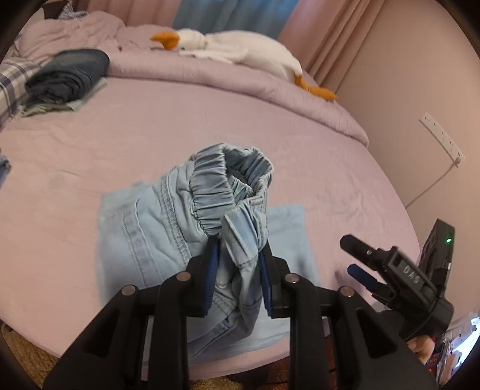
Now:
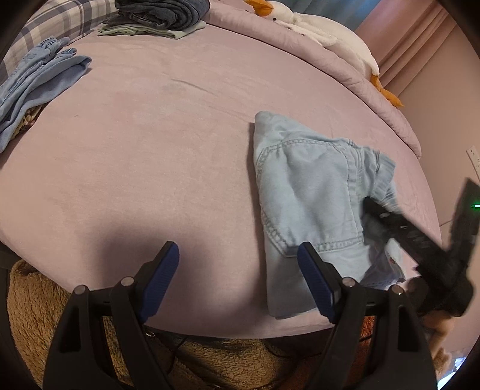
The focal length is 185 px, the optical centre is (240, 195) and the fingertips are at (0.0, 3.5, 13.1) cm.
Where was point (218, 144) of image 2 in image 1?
[79, 231]
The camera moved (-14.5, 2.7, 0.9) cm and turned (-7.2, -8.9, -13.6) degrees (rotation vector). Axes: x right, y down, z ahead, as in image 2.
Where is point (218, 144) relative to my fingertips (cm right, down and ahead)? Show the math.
In image 1: (79, 231)
Lens distortion: too large to triangulate
Depth by eye ≈ 17.1 cm
Right of the camera ≈ -2.1 cm
Down from the camera ≈ -4.9 cm
From the fingertips = (right, down, depth) − fingertips = (-2.1, -4.9, 17.1) − (0.0, 3.5, 13.1) = (-2.1, -8.4, 4.0) cm
Between the fingers? no
